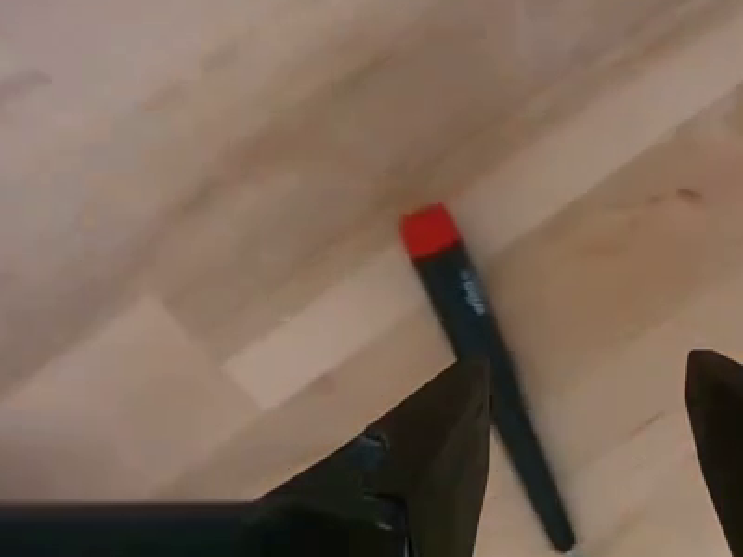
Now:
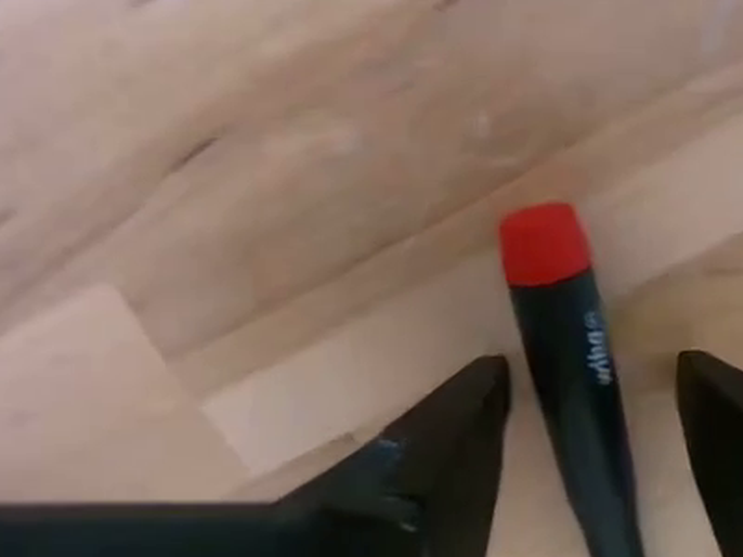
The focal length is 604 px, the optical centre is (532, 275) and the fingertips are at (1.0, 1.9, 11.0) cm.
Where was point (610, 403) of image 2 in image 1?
[489, 330]
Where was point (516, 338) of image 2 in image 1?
[426, 296]
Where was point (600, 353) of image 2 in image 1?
[473, 294]
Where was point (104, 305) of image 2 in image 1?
[149, 311]
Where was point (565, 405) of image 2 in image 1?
[457, 333]
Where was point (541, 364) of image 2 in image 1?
[439, 307]
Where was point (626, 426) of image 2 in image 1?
[507, 346]
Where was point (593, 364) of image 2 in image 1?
[469, 302]
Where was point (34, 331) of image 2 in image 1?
[106, 333]
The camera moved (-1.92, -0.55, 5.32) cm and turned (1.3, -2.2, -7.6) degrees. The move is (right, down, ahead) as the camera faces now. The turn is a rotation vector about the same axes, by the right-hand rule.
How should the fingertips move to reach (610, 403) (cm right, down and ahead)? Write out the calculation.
Match in image 1: (489, 330)
Lens distortion: small
With the camera's turn undone = (489, 330) rotated by (-1.3, 2.2, 7.6) degrees = (504, 339)
Disparity in x = 504 - 610 = -106 px
Pixels from centre = 504 - 532 = -28 px
Depth = (focal length · move right - pixels from centre · move ahead) / disparity = (604 · (-1.92) - (-28) · 5.32) / (-106) = (-1159.68 - (-148.96)) / (-106) = -1010.72 / (-106) = 9.5 cm
Right of the camera = (x - centre x) · depth / focal length = (610 - 532) · 9.5 / 604 = 1.2 cm
Down from the camera = (y - centre y) · depth / focal length = (403 - 275) · 9.5 / 604 = 2.0 cm
From the fingertips = (right, down, depth) - fingertips = (1.2, 2.0, 9.5) - (1.0, 1.9, 11.0) = (0.2, 0.1, -1.5) cm
Would closing now pinch that exact spot? yes
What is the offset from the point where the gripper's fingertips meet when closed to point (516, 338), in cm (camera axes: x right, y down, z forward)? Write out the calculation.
Match in image 1: (426, 296)
Lens distortion: small
With the camera's turn undone = (426, 296) rotated by (-1.3, 2.2, 7.6) degrees = (447, 297)
Disparity in x = 447 - 516 = -69 px
Pixels from centre = 447 - 532 = -85 px
Depth = (focal length · move right - pixels from centre · move ahead) / disparity = (604 · (-1.92) - (-85) · 5.32) / (-69) = (-1159.68 - (-452.2)) / (-69) = -707.48 / (-69) = 10.3 cm
Right of the camera = (x - centre x) · depth / focal length = (516 - 532) · 10.3 / 604 = -0.3 cm
Down from the camera = (y - centre y) · depth / focal length = (338 - 275) · 10.3 / 604 = 1.1 cm
From the fingertips = (right, down, depth) - fingertips = (-0.3, 1.1, 10.3) - (1.0, 1.9, 11.0) = (-1.3, -0.8, -0.7) cm
Would closing now pinch that exact spot? maybe
